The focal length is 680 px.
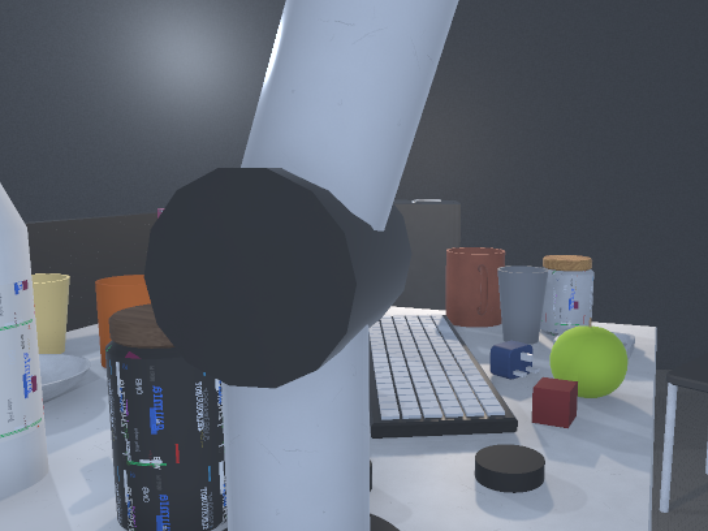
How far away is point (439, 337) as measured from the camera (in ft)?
2.833

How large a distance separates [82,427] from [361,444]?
1.318ft

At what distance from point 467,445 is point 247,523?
29.0 centimetres

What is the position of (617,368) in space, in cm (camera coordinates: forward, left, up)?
(64.2, -26.1, -10.3)

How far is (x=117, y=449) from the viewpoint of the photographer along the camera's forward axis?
1.435 ft

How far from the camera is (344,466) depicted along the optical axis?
315mm

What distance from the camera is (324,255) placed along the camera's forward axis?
27.0cm

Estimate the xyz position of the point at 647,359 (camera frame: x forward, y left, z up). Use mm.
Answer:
(805, -367, -118)

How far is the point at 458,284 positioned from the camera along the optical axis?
99.1 cm

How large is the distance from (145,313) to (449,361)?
1.301ft

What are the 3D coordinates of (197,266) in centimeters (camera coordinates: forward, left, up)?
(28.7, 6.3, 0.0)

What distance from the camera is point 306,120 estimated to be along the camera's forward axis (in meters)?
0.280

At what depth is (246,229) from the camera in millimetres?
278

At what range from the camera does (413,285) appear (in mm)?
2461

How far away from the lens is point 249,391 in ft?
1.004
